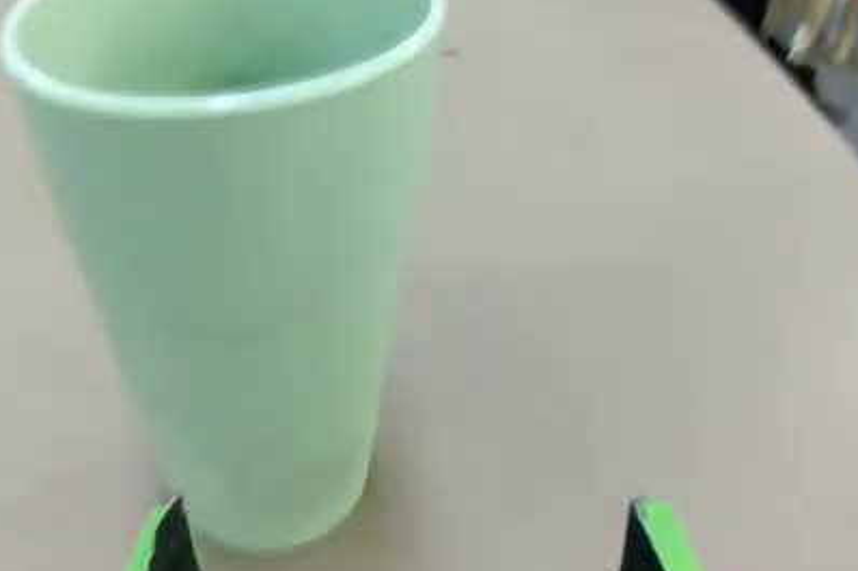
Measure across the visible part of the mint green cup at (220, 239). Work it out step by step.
Physical span ~ 7.5 cm
Endpoints: (91, 288), (423, 164)
Span in the image = sqrt((423 - 91)**2 + (288 - 164)**2) = 354 px
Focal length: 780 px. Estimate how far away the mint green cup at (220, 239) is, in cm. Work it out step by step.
Distance = focal length * physical span / span in the image = 780 * 7.5 / 354 = 16.5 cm
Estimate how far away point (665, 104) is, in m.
0.441
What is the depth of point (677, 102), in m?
0.445
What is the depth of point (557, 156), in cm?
39.4
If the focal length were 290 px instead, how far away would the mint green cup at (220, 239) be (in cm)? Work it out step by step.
Distance = focal length * physical span / span in the image = 290 * 7.5 / 354 = 6.1 cm
